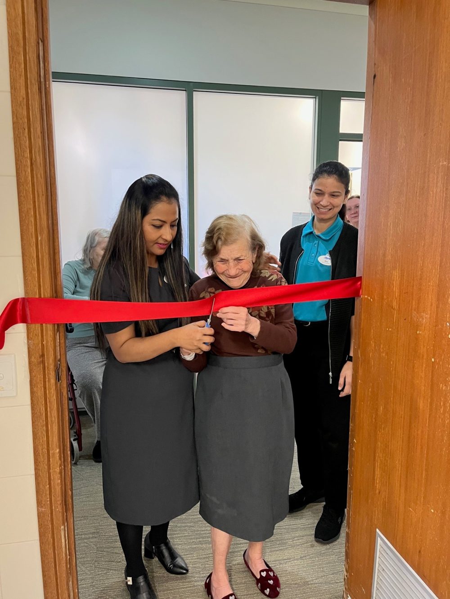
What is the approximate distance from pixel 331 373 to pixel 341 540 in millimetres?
848

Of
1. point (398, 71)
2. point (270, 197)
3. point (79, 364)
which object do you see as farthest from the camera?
point (270, 197)

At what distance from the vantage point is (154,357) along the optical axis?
57.8 inches

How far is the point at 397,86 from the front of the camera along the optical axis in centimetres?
117

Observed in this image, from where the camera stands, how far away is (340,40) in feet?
11.3

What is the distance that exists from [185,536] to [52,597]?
3.01 ft

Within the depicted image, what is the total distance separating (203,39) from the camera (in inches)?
128

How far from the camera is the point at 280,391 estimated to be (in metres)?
1.57

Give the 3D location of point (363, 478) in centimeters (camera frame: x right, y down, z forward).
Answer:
(45, 58, 142)

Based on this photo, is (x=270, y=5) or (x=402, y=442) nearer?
(x=402, y=442)

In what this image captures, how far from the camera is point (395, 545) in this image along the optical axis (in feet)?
4.15

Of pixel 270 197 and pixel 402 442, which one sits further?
pixel 270 197

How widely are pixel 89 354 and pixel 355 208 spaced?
1997mm

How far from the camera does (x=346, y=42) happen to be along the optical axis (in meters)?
3.45

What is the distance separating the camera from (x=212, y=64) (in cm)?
331

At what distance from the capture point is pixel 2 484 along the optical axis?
125 cm

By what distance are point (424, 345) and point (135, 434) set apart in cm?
96

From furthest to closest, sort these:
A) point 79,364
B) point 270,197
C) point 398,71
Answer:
point 270,197 > point 79,364 > point 398,71

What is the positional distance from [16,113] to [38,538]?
1182 mm

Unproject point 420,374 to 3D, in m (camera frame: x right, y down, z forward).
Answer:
(0.50, 0.19, 1.13)

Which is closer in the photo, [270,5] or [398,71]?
[398,71]

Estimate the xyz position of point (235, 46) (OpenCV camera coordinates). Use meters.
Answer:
(0.08, -1.90, 3.31)

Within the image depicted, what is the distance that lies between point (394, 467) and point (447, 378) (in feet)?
1.22
